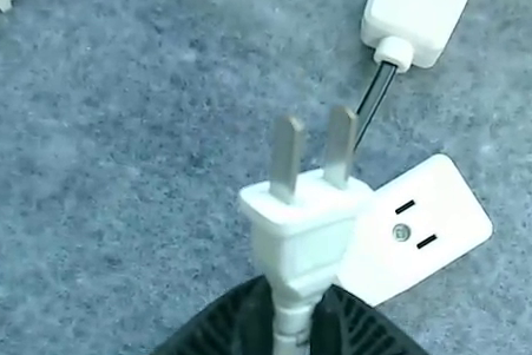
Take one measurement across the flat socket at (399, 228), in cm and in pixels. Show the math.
Physical span ≈ 2.9 cm
Edge pixels: (376, 190), (429, 275)
Apparent span = √((429 − 376)² + (275 − 190)²) = 100 px
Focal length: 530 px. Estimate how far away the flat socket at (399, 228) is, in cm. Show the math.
Distance from the camera = focal length × physical span / apparent span = 530 × 2.9 / 100 = 15.4 cm
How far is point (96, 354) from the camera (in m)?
0.160
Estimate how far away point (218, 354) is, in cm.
9.8
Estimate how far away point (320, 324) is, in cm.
11.8
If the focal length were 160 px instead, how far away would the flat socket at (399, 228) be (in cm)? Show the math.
Distance from the camera = focal length × physical span / apparent span = 160 × 2.9 / 100 = 4.6 cm
